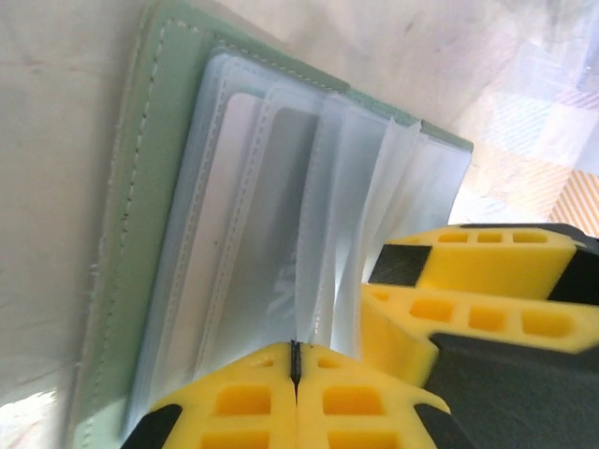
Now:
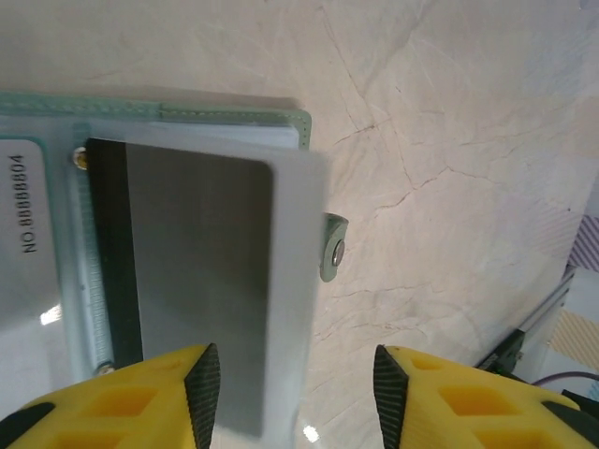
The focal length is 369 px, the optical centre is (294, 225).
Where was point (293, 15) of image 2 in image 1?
[419, 53]
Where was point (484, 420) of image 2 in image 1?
on the gripper
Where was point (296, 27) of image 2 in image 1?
[417, 65]
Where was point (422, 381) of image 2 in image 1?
on the gripper
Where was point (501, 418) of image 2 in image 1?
on the gripper
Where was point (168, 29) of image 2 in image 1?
[328, 43]
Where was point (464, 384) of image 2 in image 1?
on the gripper
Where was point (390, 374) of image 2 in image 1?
on the gripper
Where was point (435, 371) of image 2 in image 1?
on the gripper
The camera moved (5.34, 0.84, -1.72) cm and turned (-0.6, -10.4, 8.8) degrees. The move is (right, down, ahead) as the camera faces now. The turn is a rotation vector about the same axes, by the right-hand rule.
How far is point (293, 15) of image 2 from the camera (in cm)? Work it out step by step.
Match in image 1: (419, 53)
Lens distortion: small
Without the rotation = (419, 53) rotated by (0.6, 10.4, -8.8) degrees = (468, 11)
Shift in x = 468 − 293 = 175 px
Pixels from centre = 468 − 294 = 174 px
Depth = (focal length × move right − pixels from centre × move ahead) / shift = (369 × 5.34 − 174 × (-1.72)) / 175 = (1970.46 − (-299.28)) / 175 = 2269.74 / 175 = 13.0 cm
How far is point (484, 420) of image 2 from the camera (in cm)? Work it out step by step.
Match in image 1: it moves with the camera, so can't triangulate
Depth by eye ≈ 5.8 cm
